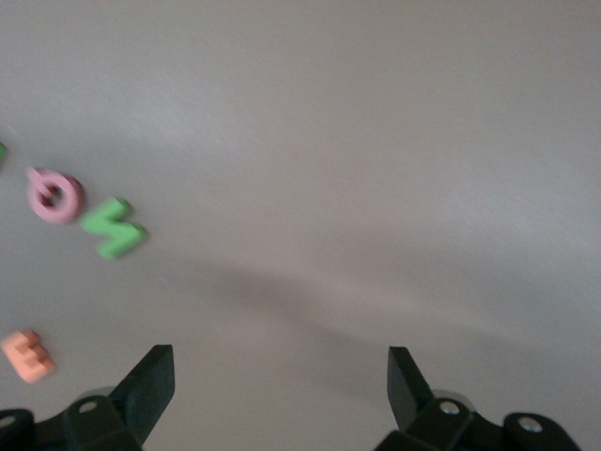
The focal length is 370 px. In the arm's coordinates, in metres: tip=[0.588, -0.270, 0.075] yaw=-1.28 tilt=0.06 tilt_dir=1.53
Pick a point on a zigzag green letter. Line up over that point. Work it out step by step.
Zigzag green letter: at (114, 228)
Going straight down, the gripper lands at: (295, 313)
Error right in the picture: about -0.119 m
Error up in the picture: about 0.060 m
Picture right, in the arm's axes = (cos(yaw), sin(yaw)) = (cos(-1.28), sin(-1.28)) = (0.287, -0.958)
Picture up, in the arm's axes = (-sin(yaw), cos(yaw)) = (0.958, 0.287)
Move = error right * picture right + error up * picture up = -0.119 * (0.287, -0.958) + 0.060 * (0.958, 0.287) = (0.023, 0.131) m
Target = tip + move = (0.588, -0.270) + (0.023, 0.131) = (0.611, -0.139) m
Distance to move = sqrt(0.023^2 + 0.131^2) = 0.133 m
Already lined up (within 0.02 m)? 0.133 >= 0.02, so no
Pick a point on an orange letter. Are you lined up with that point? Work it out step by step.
Orange letter: at (28, 355)
Going straight down, the gripper lands at: (295, 313)
Error right in the picture: about -0.189 m
Error up in the picture: about -0.029 m
Picture right, in the arm's axes = (cos(yaw), sin(yaw)) = (cos(-1.28), sin(-1.28)) = (0.287, -0.958)
Picture up, in the arm's axes = (-sin(yaw), cos(yaw)) = (0.958, 0.287)
Move = error right * picture right + error up * picture up = -0.189 * (0.287, -0.958) + (-0.029) * (0.958, 0.287) = (-0.082, 0.173) m
Target = tip + move = (0.588, -0.270) + (-0.082, 0.173) = (0.506, -0.097) m
Distance to move = sqrt((-0.082)^2 + 0.173^2) = 0.191 m
Lined up (within 0.02 m)? 0.191 >= 0.02, so no
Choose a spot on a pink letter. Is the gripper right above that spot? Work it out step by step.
Pink letter: at (55, 196)
Going straight down, the gripper lands at: (295, 313)
Error right in the picture: about -0.163 m
Error up in the picture: about 0.082 m
Picture right, in the arm's axes = (cos(yaw), sin(yaw)) = (cos(-1.28), sin(-1.28)) = (0.287, -0.958)
Picture up, in the arm's axes = (-sin(yaw), cos(yaw)) = (0.958, 0.287)
Move = error right * picture right + error up * picture up = -0.163 * (0.287, -0.958) + 0.082 * (0.958, 0.287) = (0.032, 0.180) m
Target = tip + move = (0.588, -0.270) + (0.032, 0.180) = (0.620, -0.090) m
Distance to move = sqrt(0.032^2 + 0.180^2) = 0.183 m
Lined up (within 0.02 m)? 0.183 >= 0.02, so no
